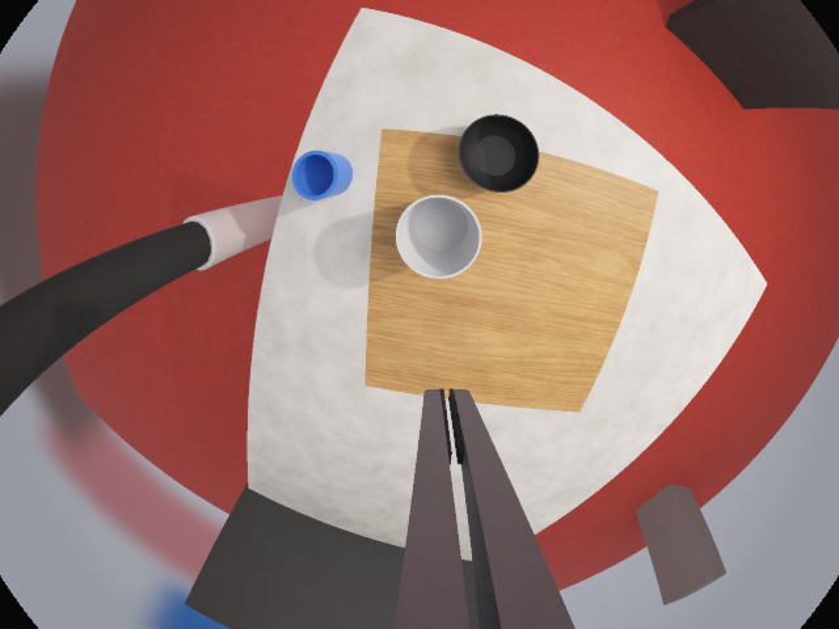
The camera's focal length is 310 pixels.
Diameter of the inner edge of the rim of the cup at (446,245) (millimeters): 81
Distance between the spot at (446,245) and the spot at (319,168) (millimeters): 190
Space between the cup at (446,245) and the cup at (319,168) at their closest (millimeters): 84
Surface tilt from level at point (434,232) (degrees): 0
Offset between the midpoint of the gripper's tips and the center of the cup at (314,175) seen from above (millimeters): 169
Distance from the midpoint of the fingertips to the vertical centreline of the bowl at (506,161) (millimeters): 109
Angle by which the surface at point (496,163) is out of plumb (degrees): 90
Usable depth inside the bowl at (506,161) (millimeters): 38
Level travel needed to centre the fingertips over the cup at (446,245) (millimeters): 15
